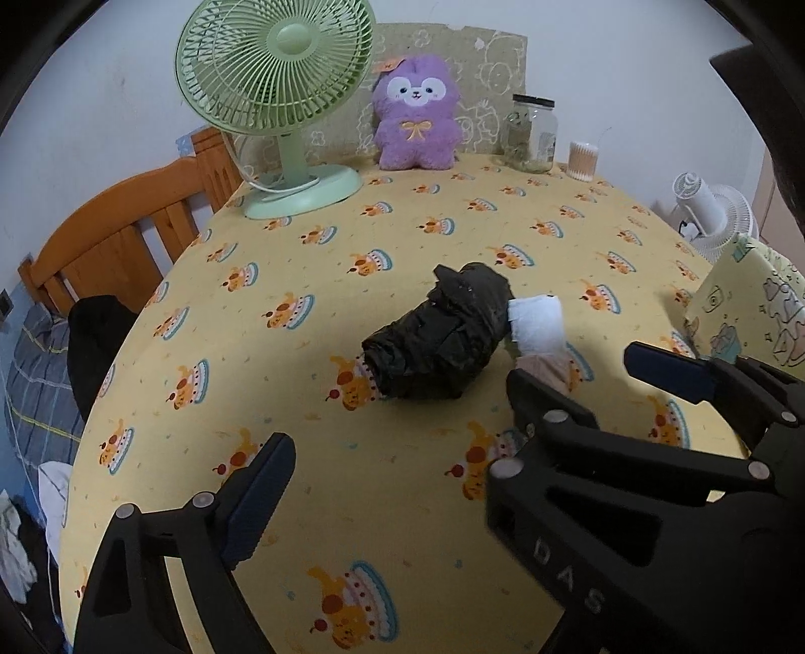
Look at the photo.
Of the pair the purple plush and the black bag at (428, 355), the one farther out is the purple plush.
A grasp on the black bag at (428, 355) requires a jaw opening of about 45 millimeters.
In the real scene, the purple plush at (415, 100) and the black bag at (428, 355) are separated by 433 millimeters, point to point.
